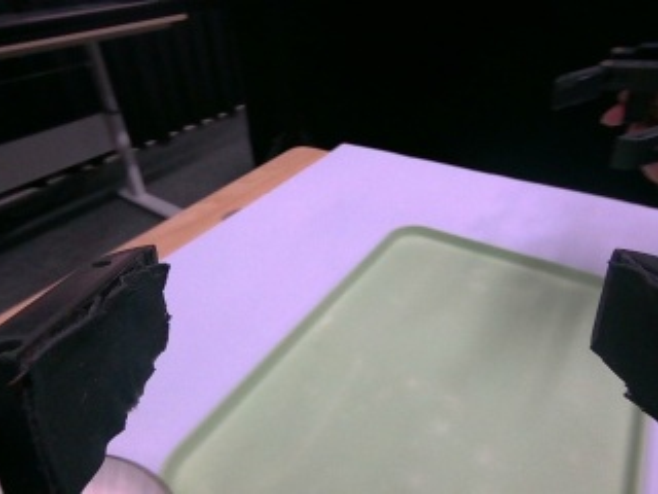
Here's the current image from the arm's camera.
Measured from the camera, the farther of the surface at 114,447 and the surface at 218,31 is the surface at 218,31.
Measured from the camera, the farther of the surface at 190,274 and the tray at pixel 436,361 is the surface at 190,274.
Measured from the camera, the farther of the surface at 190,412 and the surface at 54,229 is the surface at 54,229.
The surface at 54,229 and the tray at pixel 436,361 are 197.4 cm apart.
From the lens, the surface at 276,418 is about 33.3 cm away.
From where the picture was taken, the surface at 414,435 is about 31.5 cm away.
